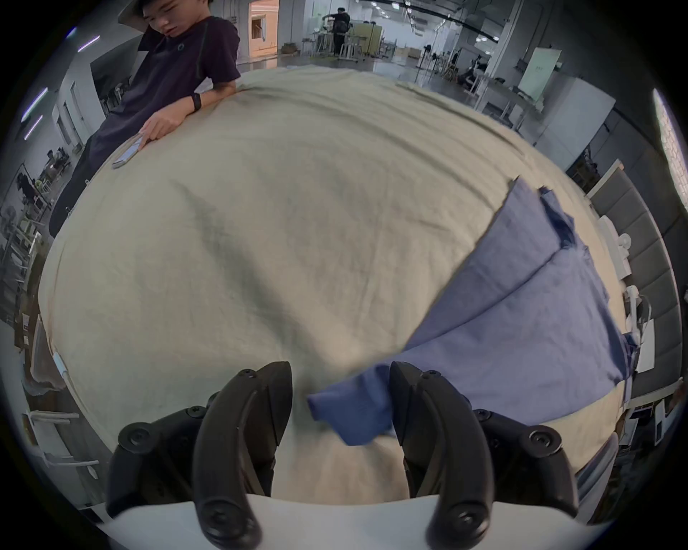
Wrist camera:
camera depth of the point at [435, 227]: 0.181 m
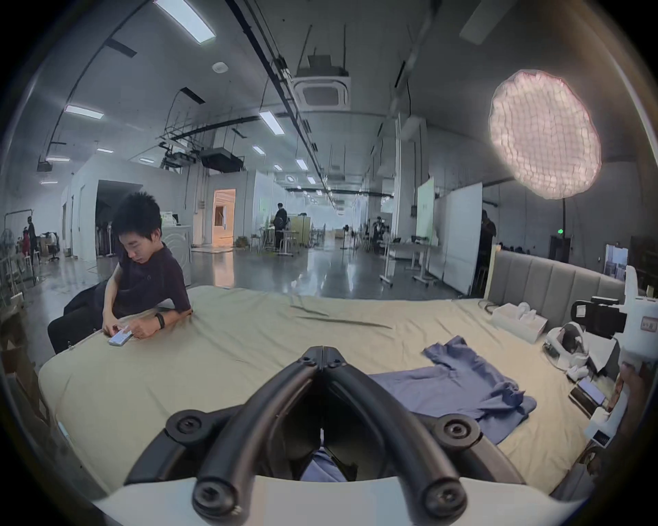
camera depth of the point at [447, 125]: 4.609 m
